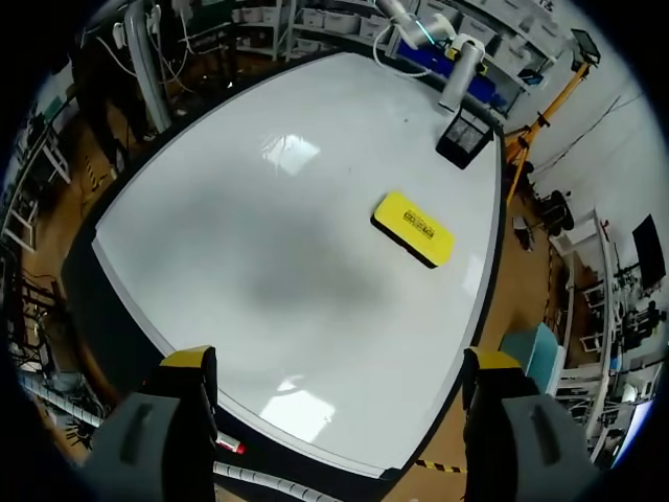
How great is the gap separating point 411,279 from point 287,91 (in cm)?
43.9

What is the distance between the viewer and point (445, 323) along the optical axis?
0.827ft

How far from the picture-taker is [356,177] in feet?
0.99

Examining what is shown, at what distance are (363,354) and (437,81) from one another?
0.89 meters

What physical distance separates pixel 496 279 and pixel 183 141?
0.58 m

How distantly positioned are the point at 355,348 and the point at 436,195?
0.26 m

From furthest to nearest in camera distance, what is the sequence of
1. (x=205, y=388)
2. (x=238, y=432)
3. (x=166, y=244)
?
(x=166, y=244)
(x=238, y=432)
(x=205, y=388)

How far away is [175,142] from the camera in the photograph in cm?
27.4

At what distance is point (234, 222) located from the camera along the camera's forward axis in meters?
0.25

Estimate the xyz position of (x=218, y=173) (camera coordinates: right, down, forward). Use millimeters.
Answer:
(-174, -119, 267)

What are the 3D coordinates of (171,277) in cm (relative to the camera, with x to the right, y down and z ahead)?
(-20.2, 2.6, 20.8)

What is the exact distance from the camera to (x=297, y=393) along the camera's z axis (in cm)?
19.5

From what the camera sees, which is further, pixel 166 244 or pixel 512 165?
pixel 512 165

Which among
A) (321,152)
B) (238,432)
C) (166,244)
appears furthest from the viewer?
(321,152)

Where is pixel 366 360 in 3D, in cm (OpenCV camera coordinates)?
(2.9, 11.4, 22.1)

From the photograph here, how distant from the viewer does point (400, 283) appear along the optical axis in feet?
0.85

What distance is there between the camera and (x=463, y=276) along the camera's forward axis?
28.1 cm

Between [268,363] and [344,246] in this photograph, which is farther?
[344,246]

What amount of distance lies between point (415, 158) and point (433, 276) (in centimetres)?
21.2

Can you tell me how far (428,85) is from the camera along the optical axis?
20.29 inches

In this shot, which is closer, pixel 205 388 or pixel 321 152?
pixel 205 388

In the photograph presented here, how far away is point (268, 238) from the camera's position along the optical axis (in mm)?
248

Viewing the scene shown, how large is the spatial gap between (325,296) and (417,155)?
0.30 meters
